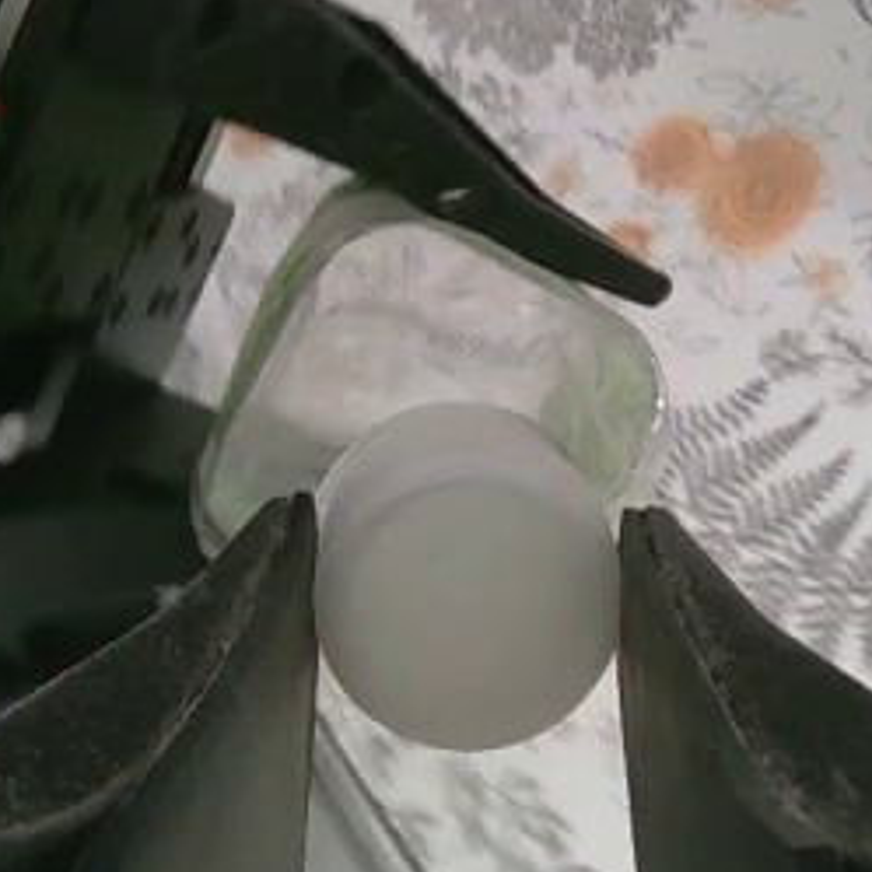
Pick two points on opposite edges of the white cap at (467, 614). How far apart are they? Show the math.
Actual span ≈ 3.5 cm
Endpoints: (467, 404), (467, 751)
Span in pixels = 751 - 404 = 347 px
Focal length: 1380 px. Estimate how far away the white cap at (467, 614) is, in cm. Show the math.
Distance from the camera = focal length * actual span / span in pixels = 1380 * 3.5 / 347 = 13.9 cm
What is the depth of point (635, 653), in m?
0.13
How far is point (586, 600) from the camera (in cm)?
13.7
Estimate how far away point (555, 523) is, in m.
0.14
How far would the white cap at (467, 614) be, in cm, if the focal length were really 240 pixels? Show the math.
Distance from the camera = focal length * actual span / span in pixels = 240 * 3.5 / 347 = 2.4 cm
